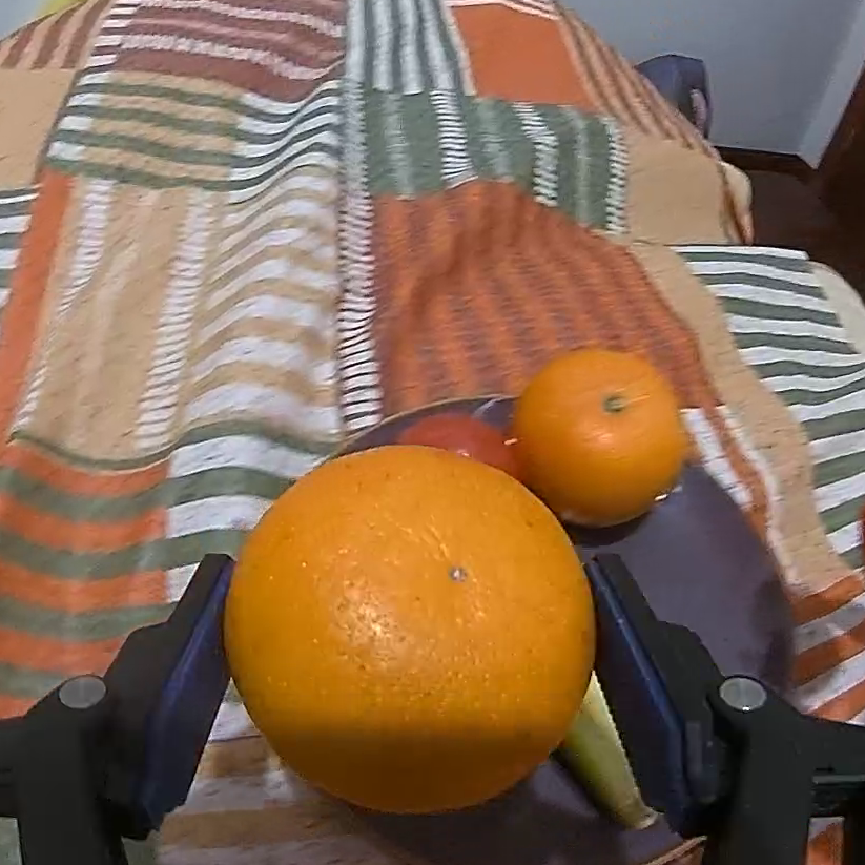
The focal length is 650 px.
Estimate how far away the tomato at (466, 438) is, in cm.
22.9
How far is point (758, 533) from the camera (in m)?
0.232
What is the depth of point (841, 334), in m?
0.370
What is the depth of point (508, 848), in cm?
15.4
